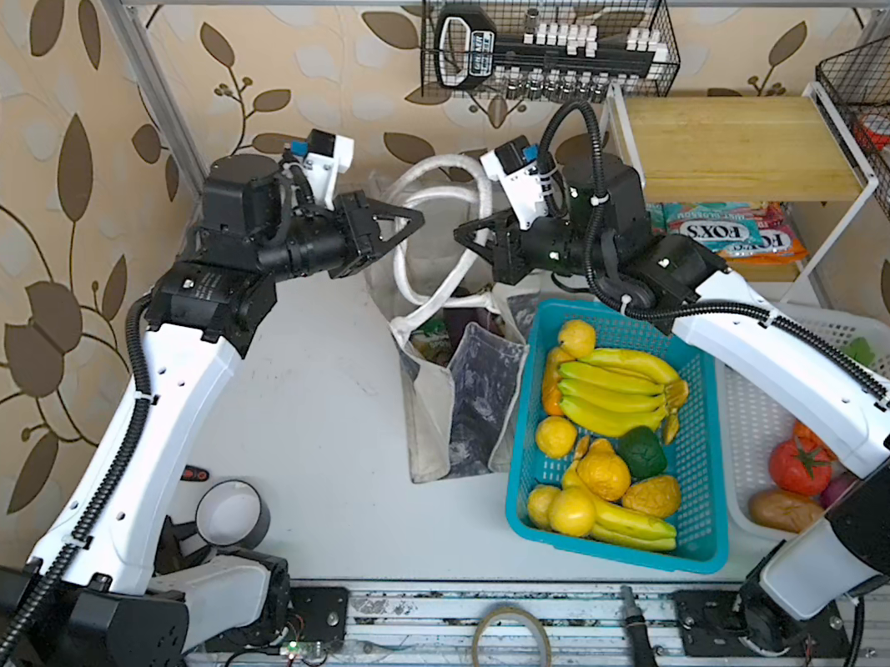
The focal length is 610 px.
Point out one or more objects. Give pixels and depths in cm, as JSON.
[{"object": "black socket tool set", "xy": [555, 62], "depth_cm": 84.9}, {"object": "small yellow lemon", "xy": [555, 437], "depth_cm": 85.6}, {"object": "green bell pepper", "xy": [641, 447], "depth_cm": 83.3}]
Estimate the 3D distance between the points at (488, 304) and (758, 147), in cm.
42.0
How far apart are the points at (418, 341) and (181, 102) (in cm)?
64.3
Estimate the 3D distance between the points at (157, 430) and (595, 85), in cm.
71.4
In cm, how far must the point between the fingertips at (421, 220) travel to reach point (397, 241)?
4.7
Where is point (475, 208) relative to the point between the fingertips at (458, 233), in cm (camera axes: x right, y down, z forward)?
2.0, -2.7, -4.0
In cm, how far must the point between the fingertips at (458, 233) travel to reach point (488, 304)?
9.6
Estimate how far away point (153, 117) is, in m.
1.092
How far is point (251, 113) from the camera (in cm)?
113.1
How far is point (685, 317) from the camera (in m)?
0.522
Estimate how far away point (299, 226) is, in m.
0.581
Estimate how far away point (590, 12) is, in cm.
94.2
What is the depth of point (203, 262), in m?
0.535
